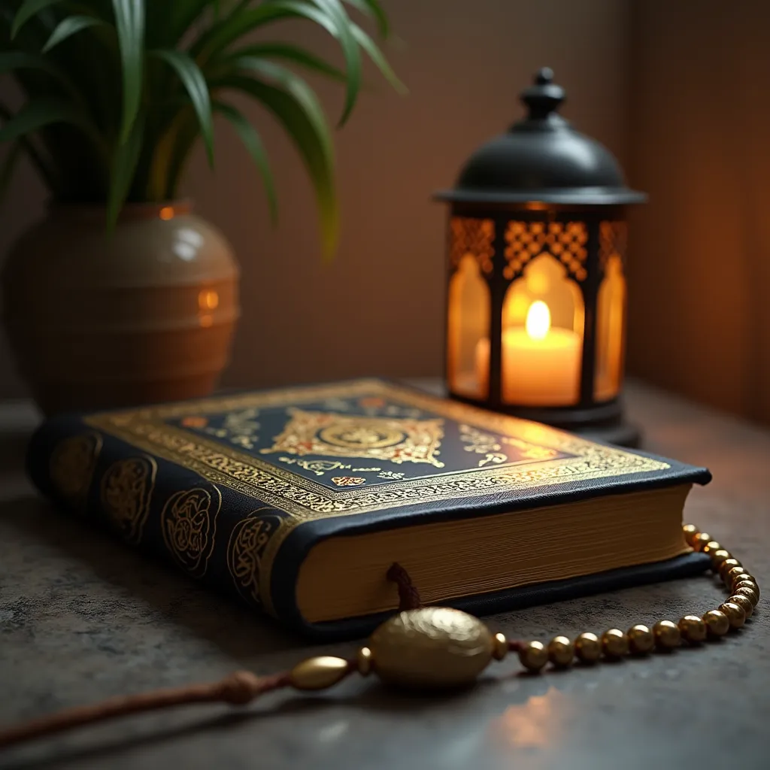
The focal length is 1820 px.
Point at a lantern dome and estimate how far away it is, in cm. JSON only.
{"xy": [542, 161], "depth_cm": 90.2}
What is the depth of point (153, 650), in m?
0.679
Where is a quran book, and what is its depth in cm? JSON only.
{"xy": [370, 499], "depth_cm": 71.8}
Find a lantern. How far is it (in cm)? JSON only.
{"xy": [541, 274], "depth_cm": 93.9}
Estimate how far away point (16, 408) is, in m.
1.066
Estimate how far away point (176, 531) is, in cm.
74.7
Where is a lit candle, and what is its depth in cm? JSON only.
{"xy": [536, 362], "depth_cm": 91.7}
